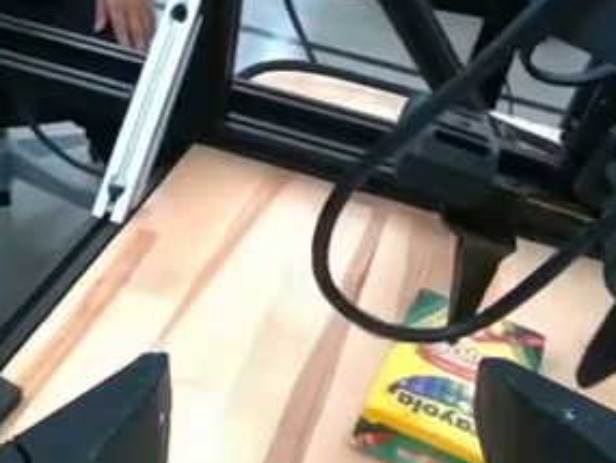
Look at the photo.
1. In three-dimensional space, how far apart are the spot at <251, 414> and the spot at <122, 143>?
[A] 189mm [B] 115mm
[A] 189mm
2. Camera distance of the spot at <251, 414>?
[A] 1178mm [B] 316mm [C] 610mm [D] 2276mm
[B] 316mm
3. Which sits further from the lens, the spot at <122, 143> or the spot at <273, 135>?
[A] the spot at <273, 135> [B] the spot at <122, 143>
[A] the spot at <273, 135>
